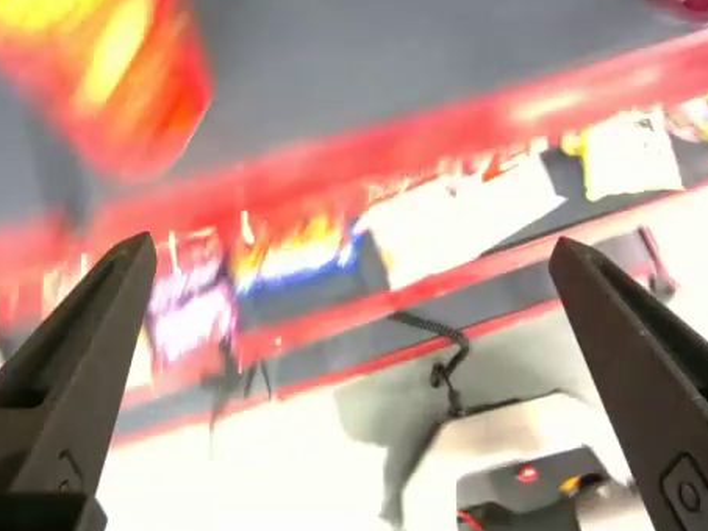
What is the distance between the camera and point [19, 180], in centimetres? 27.5
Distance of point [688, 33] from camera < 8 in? no
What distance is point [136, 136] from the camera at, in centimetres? 26.7
